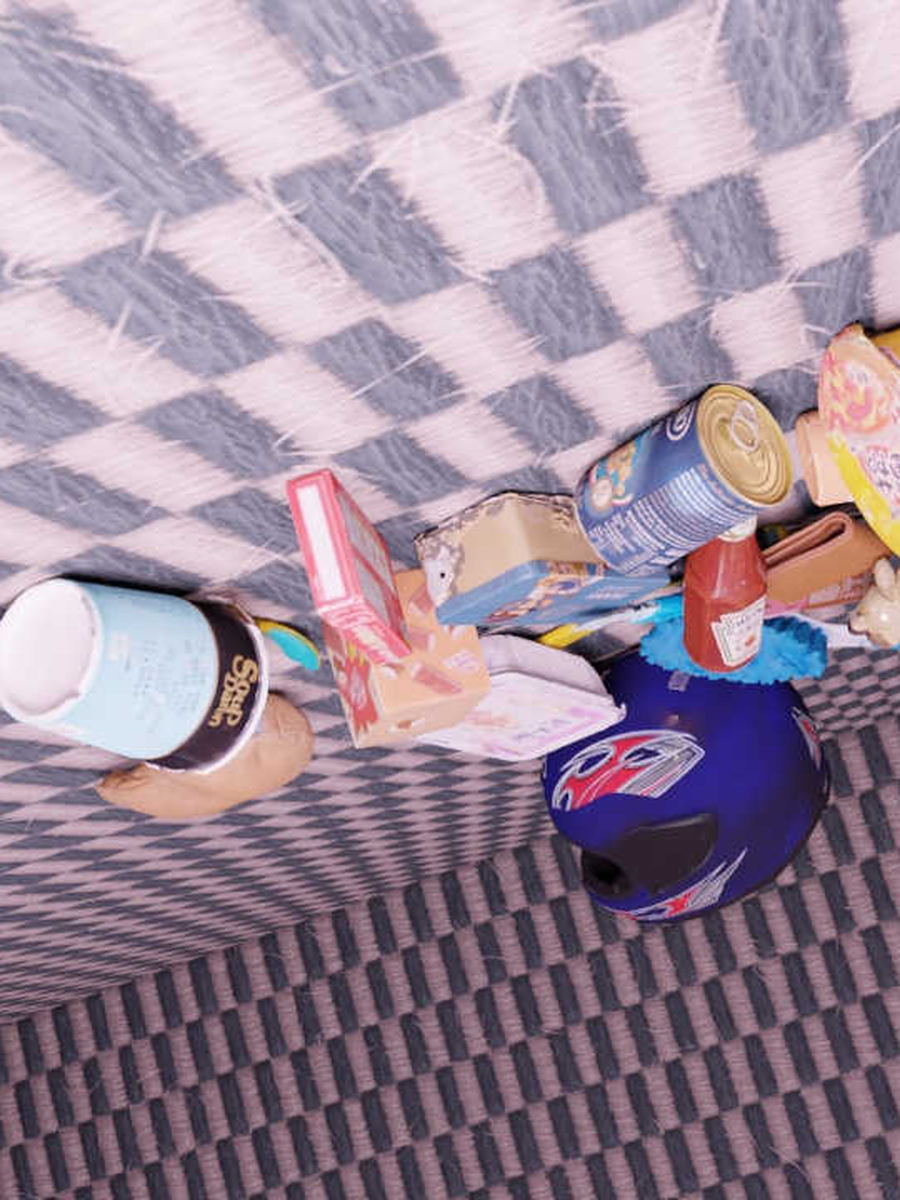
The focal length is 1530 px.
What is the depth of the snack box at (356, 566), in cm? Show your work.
Endpoints: (326, 469), (374, 663)
True span: about 11.2 cm
Span in pixels = sqrt((374 - 326)^2 + (663 - 469)^2) = 200 px
Depth = focal length * true span / span in pixels = 1530 * 11.2 / 200 = 85.7 cm
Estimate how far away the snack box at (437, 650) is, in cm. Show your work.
Endpoints: (395, 572), (444, 729)
True span: about 11.2 cm
Span in pixels = sqrt((444 - 395)^2 + (729 - 572)^2) = 164 px
Depth = focal length * true span / span in pixels = 1530 * 11.2 / 164 = 104.5 cm
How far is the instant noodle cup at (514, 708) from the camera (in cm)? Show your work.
Endpoints: (416, 738), (624, 714)
True span: about 17.9 cm
Span in pixels = sqrt((624 - 416)^2 + (738 - 714)^2) = 209 px
Depth = focal length * true span / span in pixels = 1530 * 17.9 / 209 = 131.0 cm
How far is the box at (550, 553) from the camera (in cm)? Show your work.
Endpoints: (471, 624), (669, 575)
True span: about 13.3 cm
Span in pixels = sqrt((669 - 471)^2 + (624 - 575)^2) = 204 px
Depth = focal length * true span / span in pixels = 1530 * 13.3 / 204 = 99.8 cm
